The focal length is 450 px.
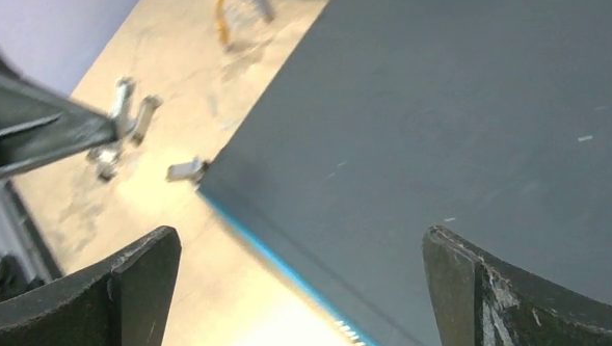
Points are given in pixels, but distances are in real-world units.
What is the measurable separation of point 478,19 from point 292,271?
221 mm

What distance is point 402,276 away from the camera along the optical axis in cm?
27.6

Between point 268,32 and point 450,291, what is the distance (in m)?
0.429

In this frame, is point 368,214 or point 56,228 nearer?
point 368,214

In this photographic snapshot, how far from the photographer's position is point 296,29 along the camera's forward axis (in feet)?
1.568

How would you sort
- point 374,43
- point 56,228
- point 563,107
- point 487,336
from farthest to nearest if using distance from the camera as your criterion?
point 56,228, point 374,43, point 563,107, point 487,336

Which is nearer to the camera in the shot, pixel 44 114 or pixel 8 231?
pixel 44 114

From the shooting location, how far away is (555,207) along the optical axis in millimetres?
248

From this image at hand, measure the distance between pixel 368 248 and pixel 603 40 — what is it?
0.191 m

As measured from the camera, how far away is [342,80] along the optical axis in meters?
0.361

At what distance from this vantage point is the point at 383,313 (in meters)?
0.273

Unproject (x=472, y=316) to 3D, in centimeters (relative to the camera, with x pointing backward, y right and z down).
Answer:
(-10.3, 3.8, 3.3)

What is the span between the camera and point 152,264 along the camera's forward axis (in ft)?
0.395

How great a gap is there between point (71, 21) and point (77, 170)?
9.22 inches

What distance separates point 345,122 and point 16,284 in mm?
455

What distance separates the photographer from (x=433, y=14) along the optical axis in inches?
13.45

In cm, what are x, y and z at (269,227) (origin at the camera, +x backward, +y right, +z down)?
(-34.1, -2.8, 4.1)

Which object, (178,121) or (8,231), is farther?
(8,231)

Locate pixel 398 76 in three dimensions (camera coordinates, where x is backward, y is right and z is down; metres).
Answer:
(-0.336, 0.068, -0.071)

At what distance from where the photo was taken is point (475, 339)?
0.101 metres

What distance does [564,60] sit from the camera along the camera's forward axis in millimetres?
278

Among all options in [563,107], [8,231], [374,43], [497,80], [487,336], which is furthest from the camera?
[8,231]

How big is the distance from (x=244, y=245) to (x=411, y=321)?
7.17 inches
